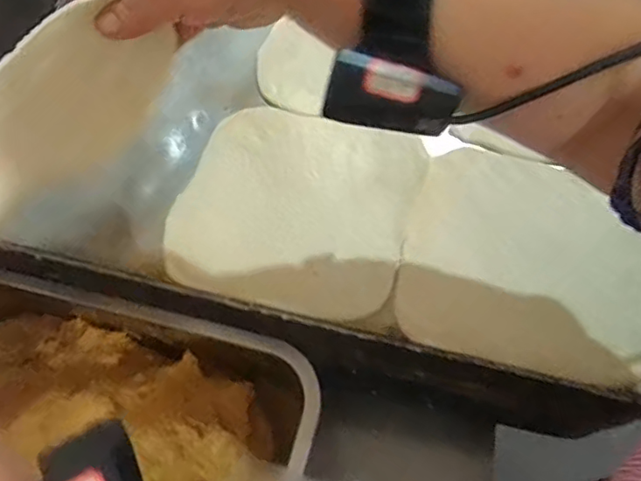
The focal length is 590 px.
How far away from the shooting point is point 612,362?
0.423 meters

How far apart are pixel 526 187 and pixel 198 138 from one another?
0.949ft

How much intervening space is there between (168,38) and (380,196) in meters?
0.209

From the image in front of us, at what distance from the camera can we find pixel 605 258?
46.0cm

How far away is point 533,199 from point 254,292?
23.4cm

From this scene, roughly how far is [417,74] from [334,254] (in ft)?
0.639

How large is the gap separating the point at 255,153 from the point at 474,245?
20.6cm

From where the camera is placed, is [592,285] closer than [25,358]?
Yes

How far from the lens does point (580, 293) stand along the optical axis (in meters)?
0.455

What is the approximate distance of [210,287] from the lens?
0.464 m

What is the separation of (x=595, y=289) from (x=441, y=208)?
134 millimetres

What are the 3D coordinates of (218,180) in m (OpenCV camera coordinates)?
(-0.090, -0.053, 0.520)

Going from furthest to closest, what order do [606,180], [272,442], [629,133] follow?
1. [272,442]
2. [606,180]
3. [629,133]

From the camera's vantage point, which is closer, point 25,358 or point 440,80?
point 440,80

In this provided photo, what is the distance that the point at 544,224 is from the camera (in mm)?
469

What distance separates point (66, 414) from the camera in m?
0.445

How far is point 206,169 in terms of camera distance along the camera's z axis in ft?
1.729

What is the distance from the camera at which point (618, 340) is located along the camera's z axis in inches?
17.19

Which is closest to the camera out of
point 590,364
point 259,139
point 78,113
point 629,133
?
point 629,133

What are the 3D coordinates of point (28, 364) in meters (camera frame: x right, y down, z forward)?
(-0.245, 0.104, 0.500)

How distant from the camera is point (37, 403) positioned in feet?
1.513

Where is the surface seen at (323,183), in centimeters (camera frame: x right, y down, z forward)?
(0.3, -4.9, 50.6)

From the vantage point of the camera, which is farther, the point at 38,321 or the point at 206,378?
the point at 38,321
